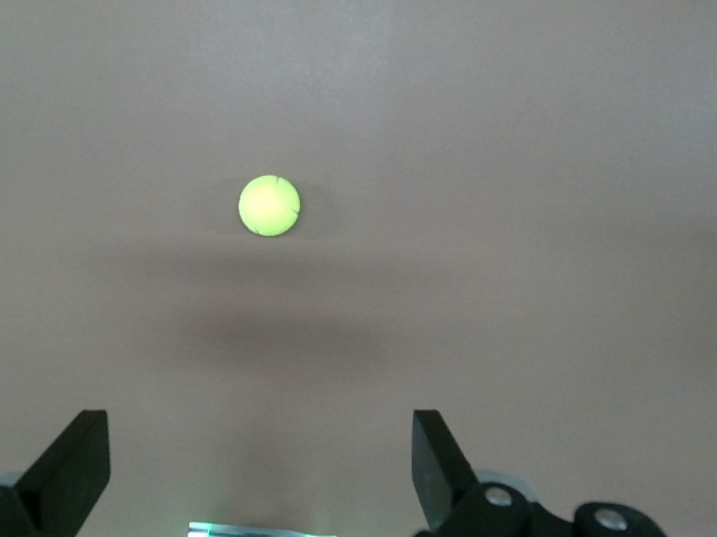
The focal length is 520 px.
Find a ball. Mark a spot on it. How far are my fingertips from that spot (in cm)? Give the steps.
Where the fingertips would meet: at (262, 418), depth: about 16.4 cm
Ball: at (271, 204), depth: about 55.9 cm
Forward = object depth - fingertip depth = 55.9 - 16.4 = 39.5 cm
Right of the fingertips: about -1.5 cm
Down from the fingertips: about -8.2 cm
Total distance = sqrt(forward^2 + right^2 + down^2) = sqrt(39.5^2 + (-1.5)^2 + (-8.2)^2) = 40.4 cm
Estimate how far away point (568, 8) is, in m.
0.554
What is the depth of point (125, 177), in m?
0.591
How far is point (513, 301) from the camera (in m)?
0.611
